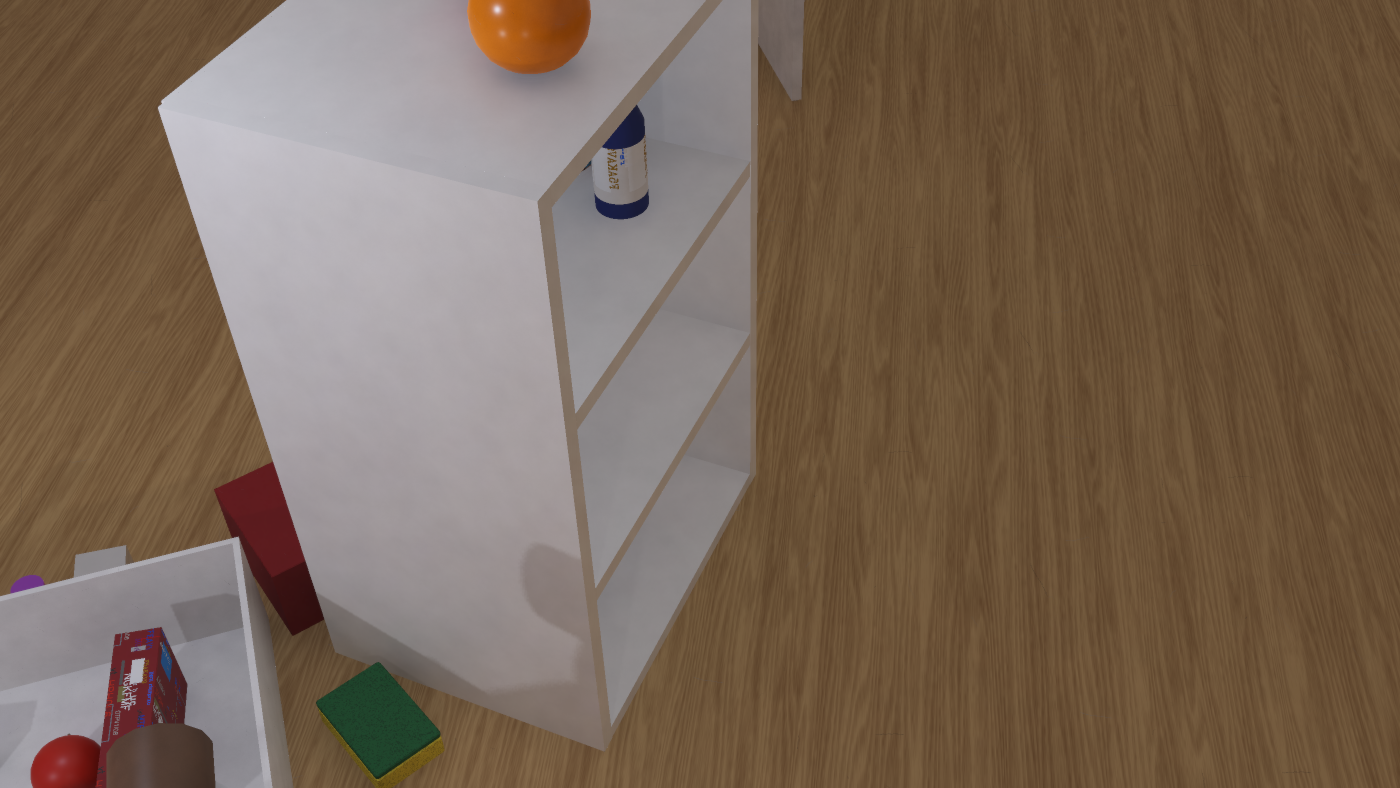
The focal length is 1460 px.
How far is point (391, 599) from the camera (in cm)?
127.0
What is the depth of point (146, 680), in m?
1.250
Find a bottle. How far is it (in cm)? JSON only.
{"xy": [622, 170], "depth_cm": 115.4}
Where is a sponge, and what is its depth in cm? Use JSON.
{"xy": [380, 726], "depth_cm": 128.3}
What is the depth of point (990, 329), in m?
1.688
